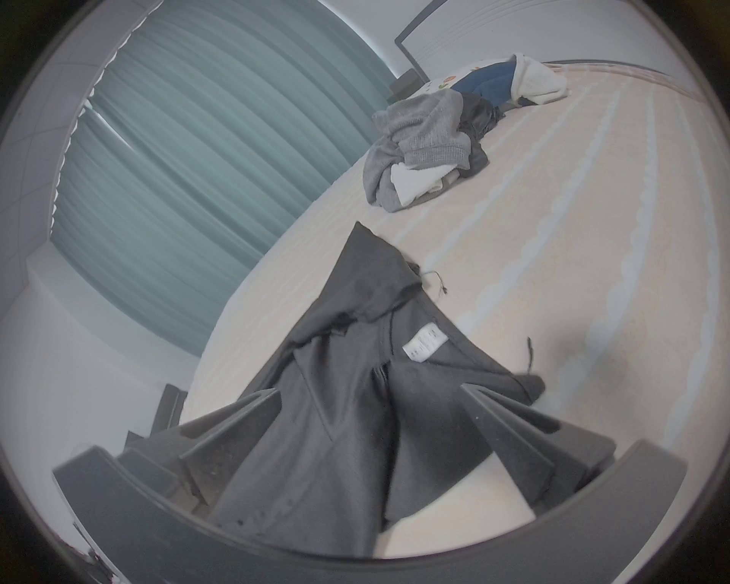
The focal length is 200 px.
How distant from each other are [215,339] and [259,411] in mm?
1035

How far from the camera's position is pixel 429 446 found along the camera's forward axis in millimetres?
94

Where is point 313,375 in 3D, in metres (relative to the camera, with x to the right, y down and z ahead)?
(-0.052, 0.085, 0.190)

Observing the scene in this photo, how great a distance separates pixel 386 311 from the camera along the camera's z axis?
175 millimetres

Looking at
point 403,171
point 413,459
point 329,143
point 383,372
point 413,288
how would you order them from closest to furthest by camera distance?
point 413,459, point 383,372, point 413,288, point 403,171, point 329,143

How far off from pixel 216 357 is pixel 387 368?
0.74 m

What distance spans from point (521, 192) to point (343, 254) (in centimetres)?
21.8

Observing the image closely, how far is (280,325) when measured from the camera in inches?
13.72

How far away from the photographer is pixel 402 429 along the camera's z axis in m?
0.11

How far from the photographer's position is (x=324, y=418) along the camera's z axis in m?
0.15

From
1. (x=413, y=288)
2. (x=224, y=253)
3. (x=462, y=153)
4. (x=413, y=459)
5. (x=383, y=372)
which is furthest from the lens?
(x=224, y=253)

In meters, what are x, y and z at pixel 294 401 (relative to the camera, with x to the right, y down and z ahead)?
(-0.080, 0.125, 0.201)

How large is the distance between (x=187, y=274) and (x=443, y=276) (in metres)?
2.02

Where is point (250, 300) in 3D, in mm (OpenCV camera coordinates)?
(-425, 31, 673)

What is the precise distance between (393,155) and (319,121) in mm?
1239

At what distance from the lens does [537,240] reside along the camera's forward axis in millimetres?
124

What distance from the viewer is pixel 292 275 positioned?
465mm

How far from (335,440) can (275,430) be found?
106 mm

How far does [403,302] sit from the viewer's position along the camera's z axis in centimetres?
17.5

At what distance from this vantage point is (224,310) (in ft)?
3.71

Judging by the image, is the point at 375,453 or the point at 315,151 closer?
the point at 375,453

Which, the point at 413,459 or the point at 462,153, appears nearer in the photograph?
the point at 413,459
